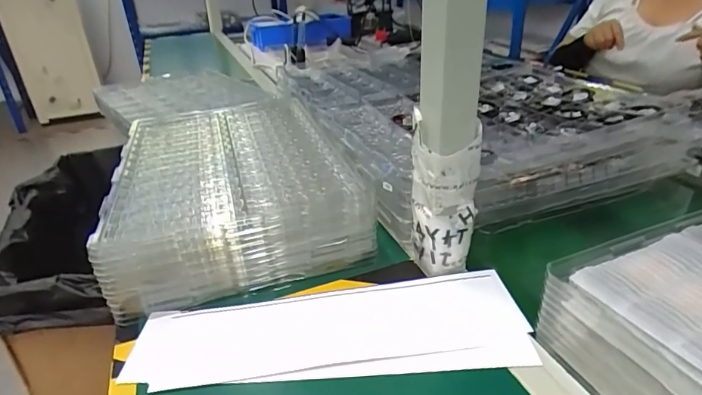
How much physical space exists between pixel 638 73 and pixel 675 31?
12.7cm

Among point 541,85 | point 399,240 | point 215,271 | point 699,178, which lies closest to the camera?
point 215,271

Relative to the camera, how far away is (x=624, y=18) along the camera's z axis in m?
1.168

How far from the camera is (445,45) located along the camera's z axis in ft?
1.167

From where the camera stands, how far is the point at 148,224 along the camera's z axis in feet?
1.429

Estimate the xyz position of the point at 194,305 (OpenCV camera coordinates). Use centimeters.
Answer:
(-15.2, 10.5, 43.2)

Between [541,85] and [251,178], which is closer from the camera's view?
[251,178]

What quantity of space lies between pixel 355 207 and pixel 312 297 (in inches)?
3.86

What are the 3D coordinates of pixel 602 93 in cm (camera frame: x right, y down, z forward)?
(39.4, -16.3, 69.8)

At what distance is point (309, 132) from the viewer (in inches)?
25.34

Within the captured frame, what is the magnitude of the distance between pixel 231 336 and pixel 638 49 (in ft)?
3.953

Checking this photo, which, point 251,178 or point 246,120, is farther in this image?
point 246,120

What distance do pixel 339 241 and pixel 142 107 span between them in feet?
2.457

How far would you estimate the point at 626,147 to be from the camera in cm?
56.1

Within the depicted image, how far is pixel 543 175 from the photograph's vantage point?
533 mm

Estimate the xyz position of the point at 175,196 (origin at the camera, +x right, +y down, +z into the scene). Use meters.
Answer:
(-0.191, -0.001, 0.482)

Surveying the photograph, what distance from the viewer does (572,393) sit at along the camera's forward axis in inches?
13.24

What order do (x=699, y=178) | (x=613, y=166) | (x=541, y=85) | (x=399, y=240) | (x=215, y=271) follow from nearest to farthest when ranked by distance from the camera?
(x=215, y=271) < (x=399, y=240) < (x=613, y=166) < (x=699, y=178) < (x=541, y=85)

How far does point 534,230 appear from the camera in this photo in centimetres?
56.9

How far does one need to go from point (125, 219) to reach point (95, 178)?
83.1 centimetres

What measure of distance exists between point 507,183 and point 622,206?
0.214 metres

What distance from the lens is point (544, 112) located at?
664mm

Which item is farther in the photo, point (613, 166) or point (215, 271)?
point (613, 166)
